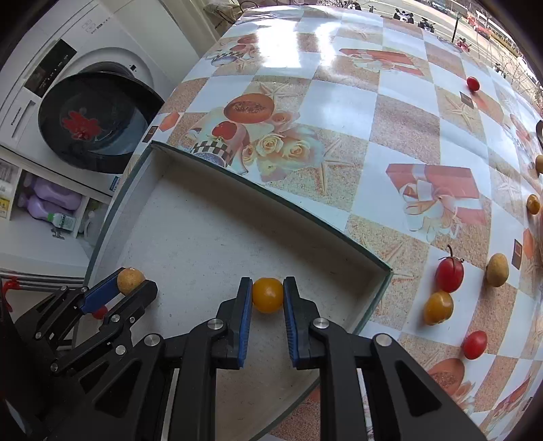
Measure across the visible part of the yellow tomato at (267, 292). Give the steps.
Physical size ≈ 2.1 cm
Opposite edges: (267, 277), (267, 313)
Apparent size = 313 - 277 = 36 px
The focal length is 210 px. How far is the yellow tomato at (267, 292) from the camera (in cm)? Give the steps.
Depth = focal length * physical size / apparent size = 210 * 2.1 / 36 = 12.2 cm
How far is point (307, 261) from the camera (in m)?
0.13
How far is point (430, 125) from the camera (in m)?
0.12
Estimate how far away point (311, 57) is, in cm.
17.3
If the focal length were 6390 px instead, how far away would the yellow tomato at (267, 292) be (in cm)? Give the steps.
Depth = focal length * physical size / apparent size = 6390 * 2.1 / 36 = 372.8 cm
